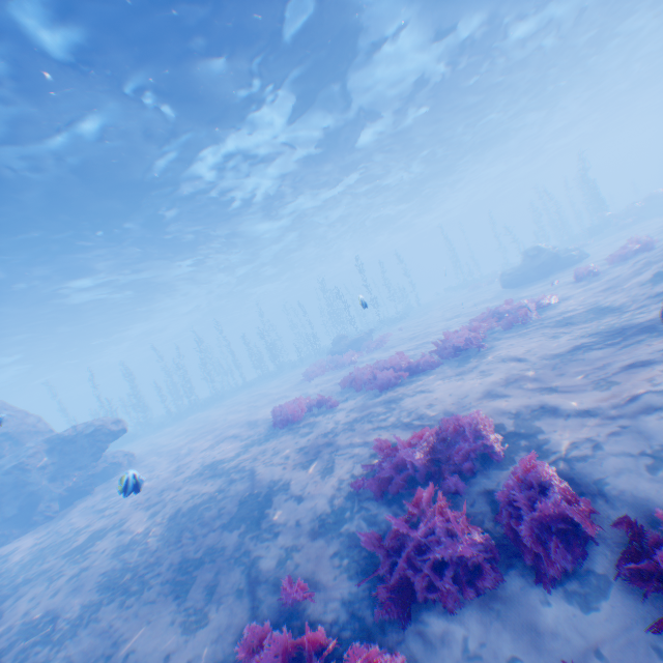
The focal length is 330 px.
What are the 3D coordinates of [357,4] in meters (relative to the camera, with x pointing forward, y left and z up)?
(11.73, -0.94, 11.57)

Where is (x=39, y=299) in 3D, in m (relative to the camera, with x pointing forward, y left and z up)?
(24.30, 21.37, 2.32)

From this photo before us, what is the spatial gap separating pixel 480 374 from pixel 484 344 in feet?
8.45

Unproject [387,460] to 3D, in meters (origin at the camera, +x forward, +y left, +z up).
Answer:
(6.06, -1.03, -2.36)

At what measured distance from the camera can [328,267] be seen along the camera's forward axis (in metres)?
64.9

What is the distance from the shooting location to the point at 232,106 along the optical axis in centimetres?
1389

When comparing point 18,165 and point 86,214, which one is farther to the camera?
point 86,214

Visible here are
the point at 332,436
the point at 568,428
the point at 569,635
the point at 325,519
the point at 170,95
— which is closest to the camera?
the point at 569,635

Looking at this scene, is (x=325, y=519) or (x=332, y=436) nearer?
(x=325, y=519)

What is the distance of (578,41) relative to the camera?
2069cm

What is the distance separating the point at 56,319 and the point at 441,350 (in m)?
33.8

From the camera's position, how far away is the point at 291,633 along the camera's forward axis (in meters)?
4.29

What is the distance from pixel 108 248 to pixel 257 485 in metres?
20.2

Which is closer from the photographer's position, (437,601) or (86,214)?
(437,601)

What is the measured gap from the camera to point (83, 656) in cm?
517

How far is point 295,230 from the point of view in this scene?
33.6m

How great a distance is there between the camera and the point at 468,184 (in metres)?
46.1

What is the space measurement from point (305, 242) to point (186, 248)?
638 inches

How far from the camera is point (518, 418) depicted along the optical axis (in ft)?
18.8

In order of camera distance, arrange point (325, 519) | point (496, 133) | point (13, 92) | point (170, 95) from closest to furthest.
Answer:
1. point (325, 519)
2. point (13, 92)
3. point (170, 95)
4. point (496, 133)

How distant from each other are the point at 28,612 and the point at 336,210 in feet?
106

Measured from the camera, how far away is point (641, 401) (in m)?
4.58

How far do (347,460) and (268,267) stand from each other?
39661mm
